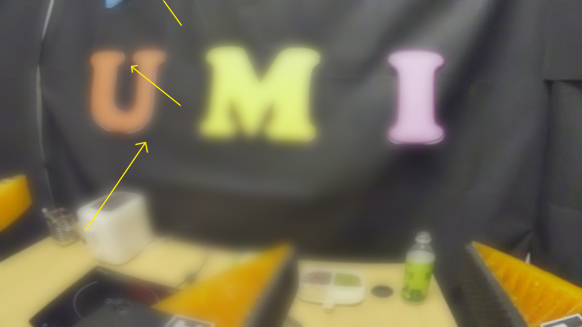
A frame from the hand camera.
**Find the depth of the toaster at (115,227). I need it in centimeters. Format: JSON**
{"value_cm": 76.6}

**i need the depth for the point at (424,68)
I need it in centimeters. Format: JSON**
{"value_cm": 84.1}

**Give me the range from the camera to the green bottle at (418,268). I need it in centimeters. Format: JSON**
{"value_cm": 60.2}

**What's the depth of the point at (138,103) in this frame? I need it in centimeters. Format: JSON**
{"value_cm": 97.6}

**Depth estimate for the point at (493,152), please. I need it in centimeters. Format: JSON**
{"value_cm": 83.6}

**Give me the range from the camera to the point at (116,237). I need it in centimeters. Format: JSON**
{"value_cm": 76.8}

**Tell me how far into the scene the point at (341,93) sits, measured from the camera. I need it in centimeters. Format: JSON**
{"value_cm": 91.6}

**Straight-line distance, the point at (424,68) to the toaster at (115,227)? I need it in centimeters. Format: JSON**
{"value_cm": 100.3}

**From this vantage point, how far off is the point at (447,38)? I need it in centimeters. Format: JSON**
{"value_cm": 80.6}

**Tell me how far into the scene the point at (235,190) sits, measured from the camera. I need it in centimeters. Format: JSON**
{"value_cm": 100.9}

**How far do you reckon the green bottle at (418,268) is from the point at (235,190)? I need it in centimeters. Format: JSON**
{"value_cm": 60.7}

